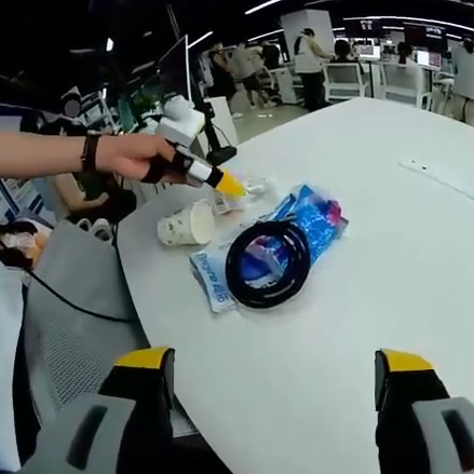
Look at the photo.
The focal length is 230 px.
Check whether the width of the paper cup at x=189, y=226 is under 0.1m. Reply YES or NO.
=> YES.
